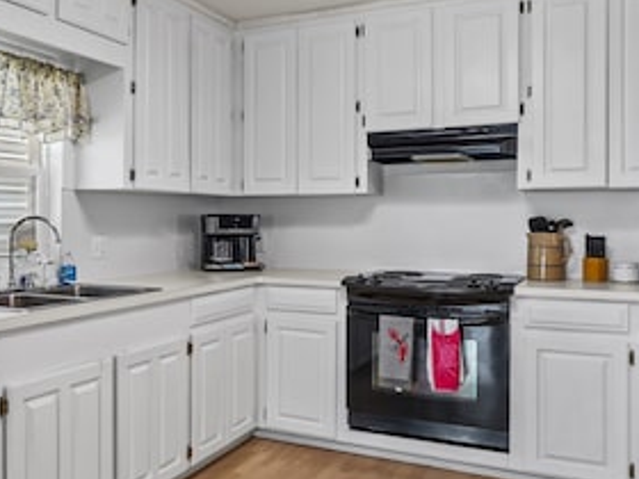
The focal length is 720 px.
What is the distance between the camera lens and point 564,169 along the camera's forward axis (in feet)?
11.9

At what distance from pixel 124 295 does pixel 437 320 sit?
143 centimetres

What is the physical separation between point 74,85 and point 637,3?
103 inches

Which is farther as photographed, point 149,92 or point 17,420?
point 149,92

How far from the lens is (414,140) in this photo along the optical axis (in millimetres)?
3838

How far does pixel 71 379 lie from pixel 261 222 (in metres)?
2.31

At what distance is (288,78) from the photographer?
4140 millimetres

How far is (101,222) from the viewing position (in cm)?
352

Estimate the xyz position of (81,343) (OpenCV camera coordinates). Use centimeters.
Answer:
(-84, 37, 244)

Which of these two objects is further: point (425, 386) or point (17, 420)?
point (425, 386)

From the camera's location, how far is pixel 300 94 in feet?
13.5

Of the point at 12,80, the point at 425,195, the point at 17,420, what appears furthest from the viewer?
the point at 425,195

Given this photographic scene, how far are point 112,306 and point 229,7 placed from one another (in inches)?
81.7

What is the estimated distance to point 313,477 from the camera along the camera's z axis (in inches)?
131

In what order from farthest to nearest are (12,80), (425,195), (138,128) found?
(425,195)
(138,128)
(12,80)

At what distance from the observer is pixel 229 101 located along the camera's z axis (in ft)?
13.7

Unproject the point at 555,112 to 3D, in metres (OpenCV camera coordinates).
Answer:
(1.11, -0.61, 3.64)

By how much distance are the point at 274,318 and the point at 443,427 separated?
0.98 metres

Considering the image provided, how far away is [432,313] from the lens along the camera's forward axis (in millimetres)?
3377

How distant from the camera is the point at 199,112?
152 inches

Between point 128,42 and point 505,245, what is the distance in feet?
7.23

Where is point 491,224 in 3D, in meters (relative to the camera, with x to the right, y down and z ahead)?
(0.90, -0.08, 4.00)

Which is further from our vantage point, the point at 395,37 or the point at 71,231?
the point at 395,37
